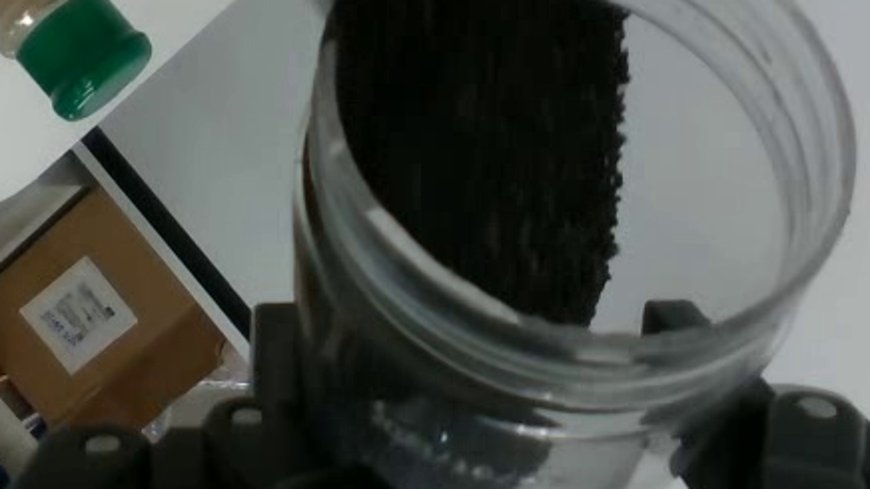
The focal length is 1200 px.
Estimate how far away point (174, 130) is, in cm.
101.6
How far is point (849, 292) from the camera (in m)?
0.930
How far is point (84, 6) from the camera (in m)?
0.354
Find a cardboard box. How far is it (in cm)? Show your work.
Pixel: (90, 326)
Edge pixels: (26, 252), (160, 410)
Span in pixels = sqrt((160 - 26)^2 + (410 - 252)^2) = 207 px
Real span ≈ 22.5 cm
Distance = focal length * real span / span in pixels = 1200 * 22.5 / 207 = 130.4 cm
